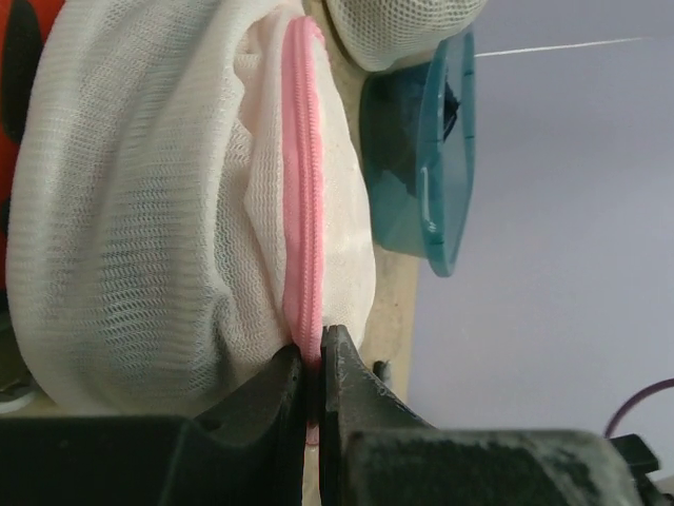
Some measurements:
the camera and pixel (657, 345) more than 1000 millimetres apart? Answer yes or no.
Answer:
no
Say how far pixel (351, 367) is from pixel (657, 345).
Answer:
around 738 millimetres
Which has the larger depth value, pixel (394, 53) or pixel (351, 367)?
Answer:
pixel (394, 53)
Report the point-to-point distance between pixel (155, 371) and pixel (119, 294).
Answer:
around 22 millimetres
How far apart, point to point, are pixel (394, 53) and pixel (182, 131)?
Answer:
around 313 millimetres
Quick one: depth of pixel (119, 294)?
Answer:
around 113 millimetres
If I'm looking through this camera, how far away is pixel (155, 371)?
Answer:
around 116 millimetres
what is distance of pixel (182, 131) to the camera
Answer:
around 108 millimetres
